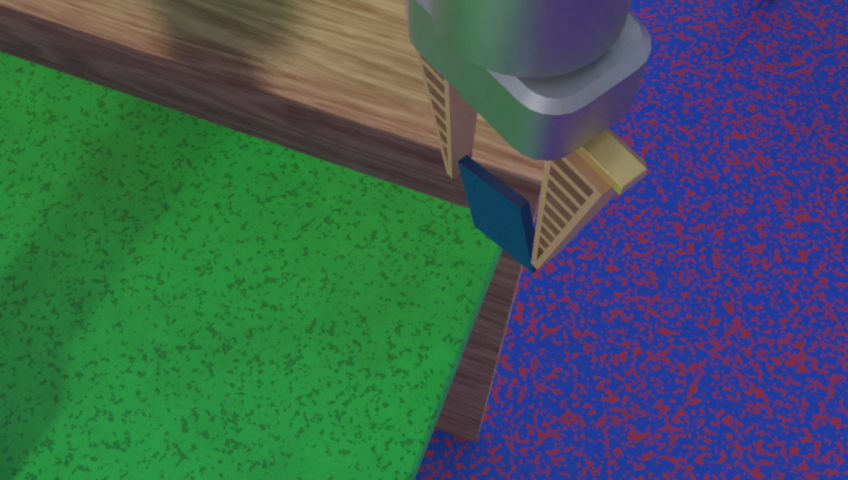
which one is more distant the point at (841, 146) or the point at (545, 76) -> point at (841, 146)
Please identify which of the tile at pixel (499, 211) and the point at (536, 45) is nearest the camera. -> point at (536, 45)
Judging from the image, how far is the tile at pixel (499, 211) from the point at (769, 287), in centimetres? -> 94.0
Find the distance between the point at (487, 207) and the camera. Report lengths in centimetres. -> 49.4
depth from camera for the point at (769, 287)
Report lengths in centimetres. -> 131.5
